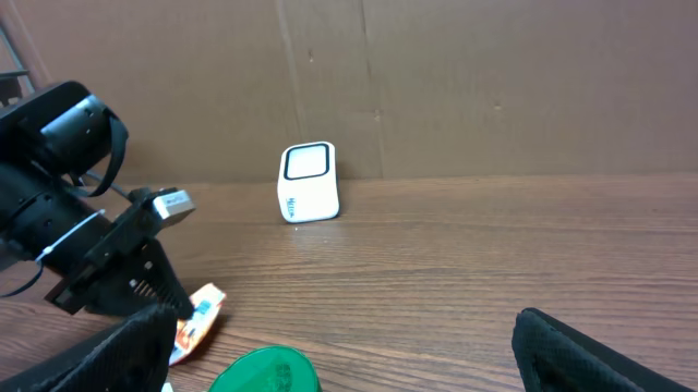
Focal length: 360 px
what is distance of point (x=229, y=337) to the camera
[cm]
35.2 centimeters
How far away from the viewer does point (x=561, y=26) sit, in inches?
18.5 inches
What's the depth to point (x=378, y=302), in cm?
36.4 centimeters
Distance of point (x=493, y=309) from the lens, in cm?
33.2 centimeters
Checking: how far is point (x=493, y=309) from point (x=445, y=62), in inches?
14.6 inches
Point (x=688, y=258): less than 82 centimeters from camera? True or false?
True
